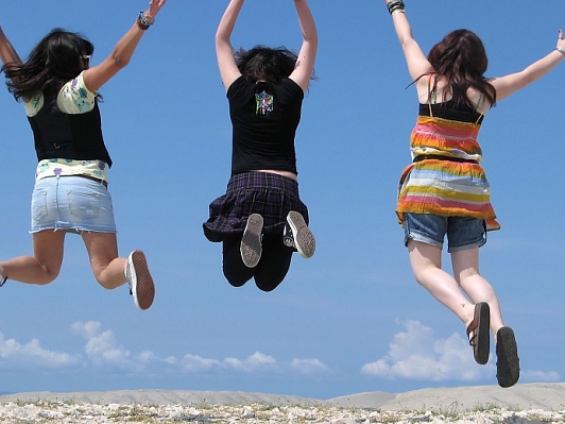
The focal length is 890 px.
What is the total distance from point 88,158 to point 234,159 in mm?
1250

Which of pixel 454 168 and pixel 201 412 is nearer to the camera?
pixel 454 168

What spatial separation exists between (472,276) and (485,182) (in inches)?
31.7

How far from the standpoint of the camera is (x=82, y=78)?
754cm

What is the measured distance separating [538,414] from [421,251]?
2.59m

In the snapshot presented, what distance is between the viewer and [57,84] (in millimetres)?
7704

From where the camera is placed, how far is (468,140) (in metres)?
7.52

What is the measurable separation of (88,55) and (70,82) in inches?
18.4

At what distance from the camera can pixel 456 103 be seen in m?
7.48

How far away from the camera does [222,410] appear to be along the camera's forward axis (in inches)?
373

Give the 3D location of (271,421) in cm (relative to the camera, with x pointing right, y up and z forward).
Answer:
(-10, -189, 805)

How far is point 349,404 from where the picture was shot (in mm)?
13875

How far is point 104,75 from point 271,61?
1597 mm

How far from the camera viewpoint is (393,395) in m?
15.1

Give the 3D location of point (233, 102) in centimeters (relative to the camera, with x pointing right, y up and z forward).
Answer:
(-43, 96, 788)

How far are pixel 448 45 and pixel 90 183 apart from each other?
3.28 metres

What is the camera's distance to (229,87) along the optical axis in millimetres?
7922

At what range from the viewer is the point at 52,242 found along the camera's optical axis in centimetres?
779

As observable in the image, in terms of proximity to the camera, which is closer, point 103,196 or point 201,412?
point 103,196

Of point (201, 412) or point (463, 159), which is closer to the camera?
point (463, 159)

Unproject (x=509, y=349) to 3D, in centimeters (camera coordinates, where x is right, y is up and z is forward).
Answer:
(168, -101, 657)
